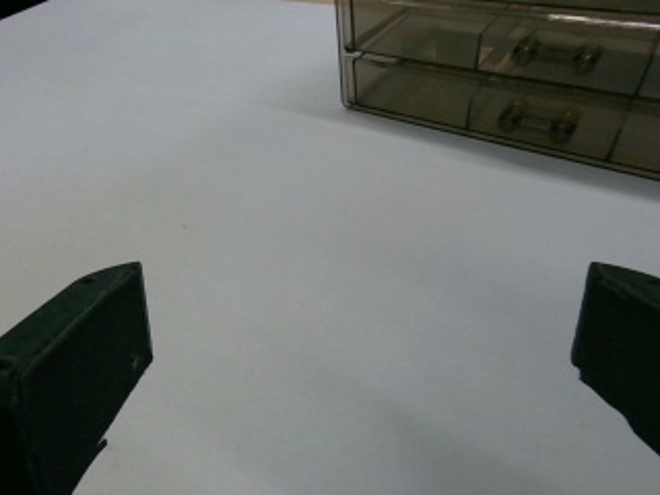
true width of the drawer box at 564,120 = 1.1 inches
range the drawer handle at 582,56 to the drawer box at 564,120 = 1.2 inches
